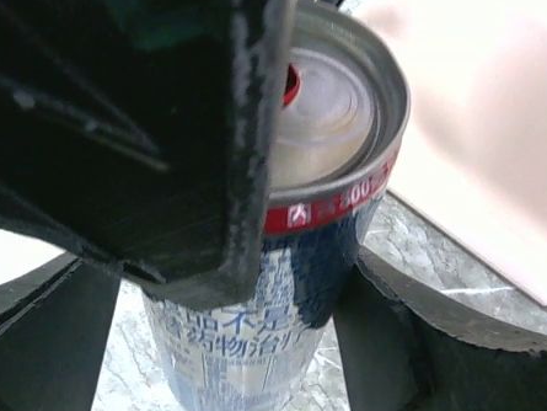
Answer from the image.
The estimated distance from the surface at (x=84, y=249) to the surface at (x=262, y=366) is 7 centimeters.
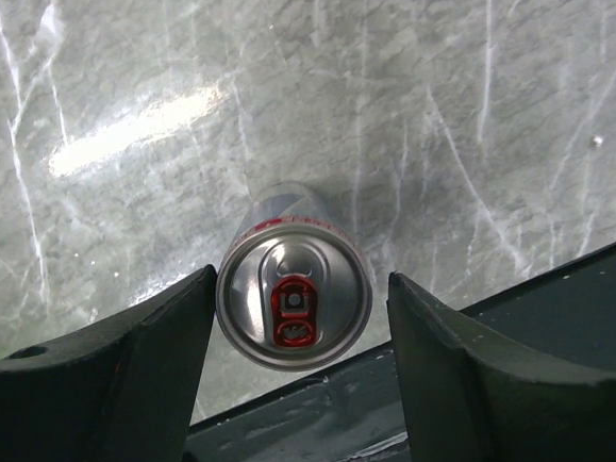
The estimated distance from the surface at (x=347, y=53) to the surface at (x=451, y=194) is 11 centimeters.
